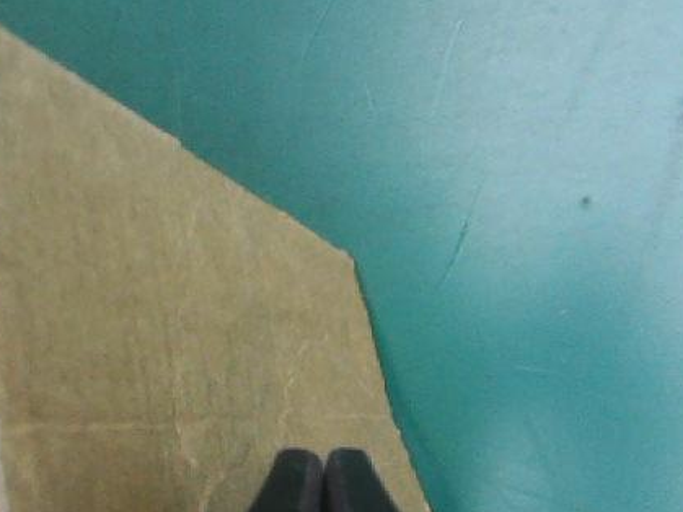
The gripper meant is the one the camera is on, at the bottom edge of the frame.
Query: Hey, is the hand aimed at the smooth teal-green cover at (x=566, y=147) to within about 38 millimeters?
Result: no
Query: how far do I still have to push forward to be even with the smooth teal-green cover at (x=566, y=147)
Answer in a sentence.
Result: Only counting the approach direction, the smooth teal-green cover at (x=566, y=147) is forward of the fingertip plane by 14.3 centimeters.
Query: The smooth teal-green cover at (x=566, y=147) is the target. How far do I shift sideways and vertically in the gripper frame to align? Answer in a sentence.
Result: The sideways and vertical offset from the gripper's axis to the smooth teal-green cover at (x=566, y=147) is 7.5 centimeters right and 2.9 centimeters up.
